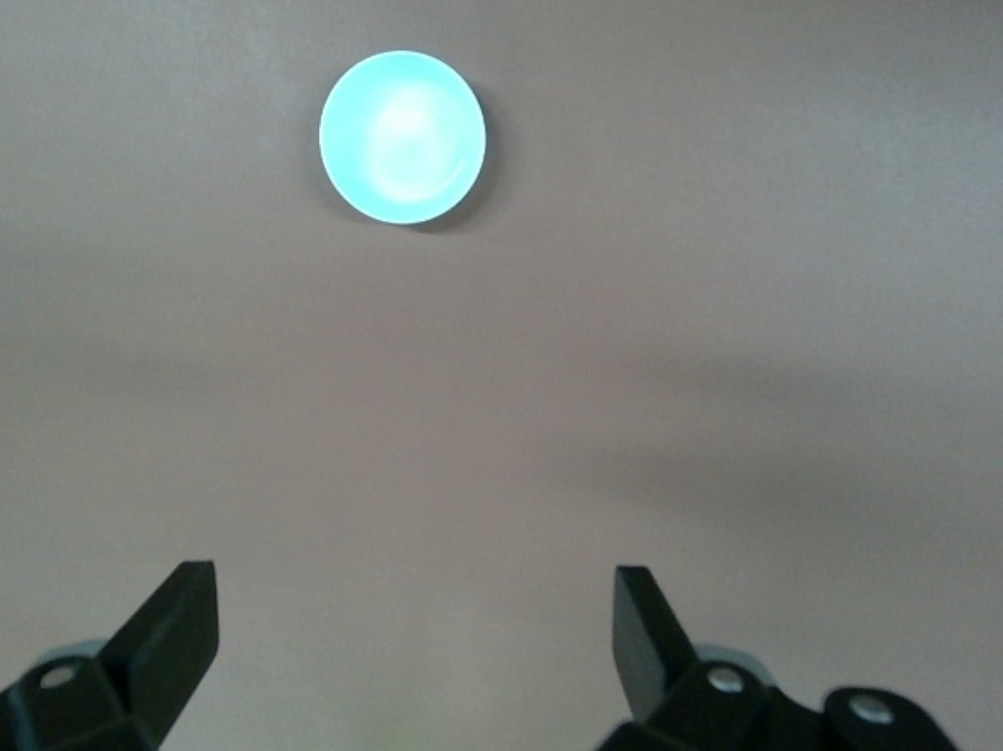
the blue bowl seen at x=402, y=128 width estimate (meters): 0.122
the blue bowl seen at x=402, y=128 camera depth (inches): 20.3
